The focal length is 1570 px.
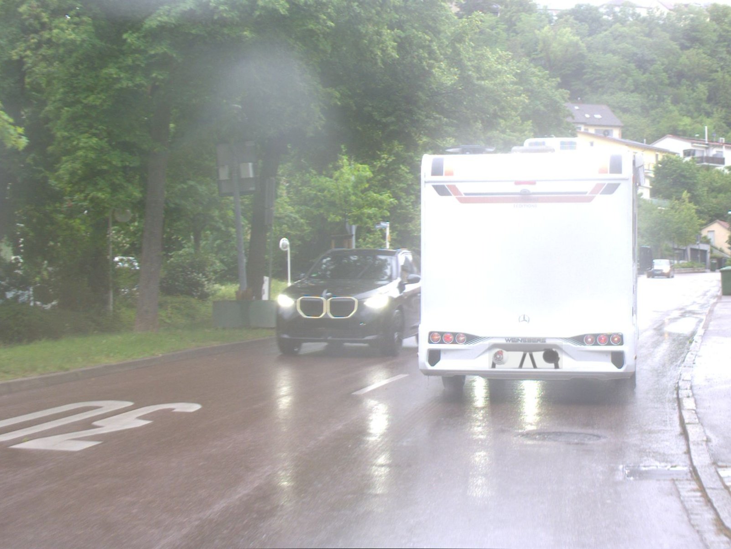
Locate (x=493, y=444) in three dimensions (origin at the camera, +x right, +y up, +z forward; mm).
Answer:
(1054, -1397, 12935)

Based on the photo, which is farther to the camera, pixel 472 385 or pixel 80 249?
pixel 80 249

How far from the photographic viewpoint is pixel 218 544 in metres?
8.52

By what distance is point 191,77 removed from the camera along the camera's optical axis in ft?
80.9

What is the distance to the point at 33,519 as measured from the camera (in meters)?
9.10

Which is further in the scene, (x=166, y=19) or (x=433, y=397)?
(x=166, y=19)

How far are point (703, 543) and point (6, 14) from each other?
18.2 meters

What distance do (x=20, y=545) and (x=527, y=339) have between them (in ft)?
27.1

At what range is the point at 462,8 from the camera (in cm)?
3140

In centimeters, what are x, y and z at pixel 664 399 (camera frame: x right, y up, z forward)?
(324, -134, 1691)

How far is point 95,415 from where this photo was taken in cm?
1489

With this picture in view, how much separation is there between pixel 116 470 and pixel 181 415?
360 cm

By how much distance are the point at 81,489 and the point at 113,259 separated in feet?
89.1

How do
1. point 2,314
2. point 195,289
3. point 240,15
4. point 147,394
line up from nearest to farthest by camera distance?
point 147,394 < point 240,15 < point 2,314 < point 195,289

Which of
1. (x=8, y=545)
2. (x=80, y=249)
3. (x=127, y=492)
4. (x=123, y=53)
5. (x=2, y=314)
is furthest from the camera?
(x=80, y=249)

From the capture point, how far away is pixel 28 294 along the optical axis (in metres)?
35.4

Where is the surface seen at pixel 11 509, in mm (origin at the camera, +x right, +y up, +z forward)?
(-2120, -1395, 9363)

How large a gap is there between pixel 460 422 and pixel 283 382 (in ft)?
12.4

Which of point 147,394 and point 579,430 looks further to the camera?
point 147,394

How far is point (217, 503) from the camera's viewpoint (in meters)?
9.87

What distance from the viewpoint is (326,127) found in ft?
92.0

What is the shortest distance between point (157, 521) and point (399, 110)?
921 inches

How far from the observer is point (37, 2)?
85.3 feet
